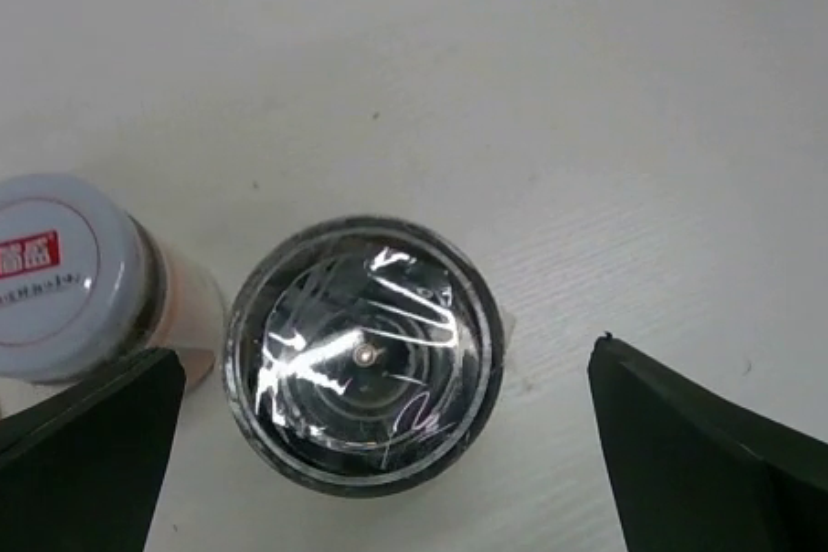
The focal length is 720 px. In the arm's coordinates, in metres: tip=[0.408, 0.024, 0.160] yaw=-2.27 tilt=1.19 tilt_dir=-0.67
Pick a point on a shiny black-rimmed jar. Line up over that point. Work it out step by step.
Shiny black-rimmed jar: pixel (364, 353)
Where the gripper would land: (387, 366)
Offset right in the image ≈ -0.005 m
Offset up in the image ≈ 0.003 m
Image right, in the arm's axes = (cos(yaw), sin(yaw)) = (cos(-2.27), sin(-2.27)) = (-0.644, -0.765)
Image up, in the arm's axes = (-sin(yaw), cos(yaw)) = (0.765, -0.644)
Move = offset right × image right + offset up × image up = -0.005 × (-0.644, -0.765) + 0.003 × (0.765, -0.644) = (0.006, 0.002) m
Target = tip + move = (0.408, 0.024) + (0.006, 0.002) = (0.414, 0.026) m
Length of the move = √(0.006² + 0.002²) = 0.006 m
Lined up before moving (within 0.02 m)? 0.006 < 0.02, so yes
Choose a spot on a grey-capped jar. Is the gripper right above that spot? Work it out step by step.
Grey-capped jar: pixel (41, 276)
Where the gripper would land: (387, 366)
Offset right in the image ≈ -0.104 m
Offset up in the image ≈ 0.035 m
Image right, in the arm's axes = (cos(yaw), sin(yaw)) = (cos(-2.27), sin(-2.27)) = (-0.644, -0.765)
Image up, in the arm's axes = (-sin(yaw), cos(yaw)) = (0.765, -0.644)
Move = offset right × image right + offset up × image up = -0.104 × (-0.644, -0.765) + 0.035 × (0.765, -0.644) = (0.094, 0.057) m
Target = tip + move = (0.408, 0.024) + (0.094, 0.057) = (0.502, 0.081) m
Length of the move = √(0.094² + 0.057²) = 0.110 m
Lined up (within 0.02 m)? 0.110 ≥ 0.02, so no
